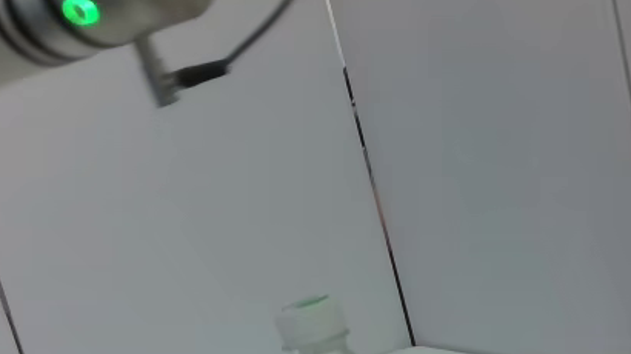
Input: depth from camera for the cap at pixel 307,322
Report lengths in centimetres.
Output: 42.5 cm
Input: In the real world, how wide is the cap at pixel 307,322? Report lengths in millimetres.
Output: 21 mm
